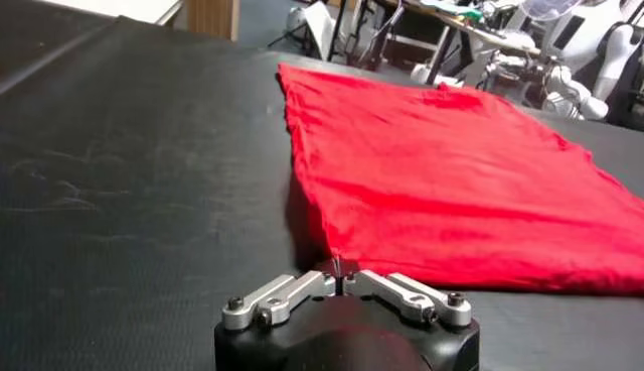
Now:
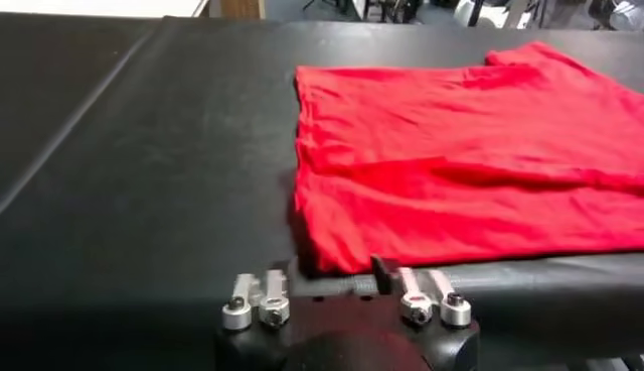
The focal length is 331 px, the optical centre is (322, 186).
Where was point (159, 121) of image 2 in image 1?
[88, 144]
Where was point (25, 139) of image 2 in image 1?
out of view
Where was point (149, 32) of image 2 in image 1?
[97, 29]
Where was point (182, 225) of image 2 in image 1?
[95, 330]
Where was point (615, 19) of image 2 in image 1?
[548, 105]
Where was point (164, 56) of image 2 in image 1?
[111, 60]
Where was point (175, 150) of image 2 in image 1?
[105, 191]
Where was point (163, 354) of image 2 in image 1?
out of view
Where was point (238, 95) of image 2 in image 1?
[206, 124]
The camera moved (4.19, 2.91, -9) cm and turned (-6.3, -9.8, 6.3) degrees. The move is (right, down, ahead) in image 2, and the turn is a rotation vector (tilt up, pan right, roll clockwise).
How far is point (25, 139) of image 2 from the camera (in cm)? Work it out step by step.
In image 1: out of view, so can't triangulate
Depth ≈ 34.4 cm
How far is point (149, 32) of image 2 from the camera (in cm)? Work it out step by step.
In image 1: (97, 29)
Lens distortion: small
Corrected for the turn = (97, 29) rotated by (6.3, 9.8, -6.3) degrees = (146, 23)
Shift in y = 23 - 32 = -9 px, too small to triangulate
Depth ≈ 56.4 cm
